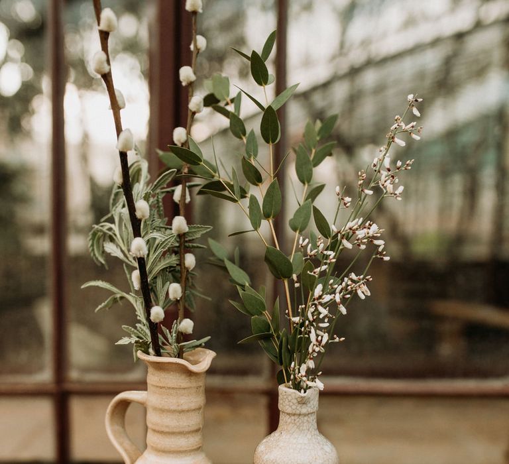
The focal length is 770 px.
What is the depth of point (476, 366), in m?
0.930
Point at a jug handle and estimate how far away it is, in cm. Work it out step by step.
Position in the image: (120, 423)
Edge pixels: (124, 392), (124, 462)
Size in the image = 462 - 392 = 70 px
Actual size ~ 6.4 cm
Distance = focal length * actual size / size in the image = 770 * 6.4 / 70 = 70.4 cm
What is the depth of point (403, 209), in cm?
93.2
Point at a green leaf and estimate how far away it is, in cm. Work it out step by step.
Position in the image: (303, 165)
Edge pixels: (300, 143), (305, 183)
Size in the image = sqrt((305 - 300)**2 + (183 - 143)**2) = 40 px
Actual size ~ 3.8 cm
Distance = focal length * actual size / size in the image = 770 * 3.8 / 40 = 73.2 cm
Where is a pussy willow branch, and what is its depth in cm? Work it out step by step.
Position in the image: (183, 189)
Edge pixels: (180, 356), (193, 14)
Size in the image = sqrt((193 - 180)**2 + (356 - 14)**2) = 342 px
Actual size ~ 30.4 cm
Distance = focal length * actual size / size in the image = 770 * 30.4 / 342 = 68.4 cm
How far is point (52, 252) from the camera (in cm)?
93.2
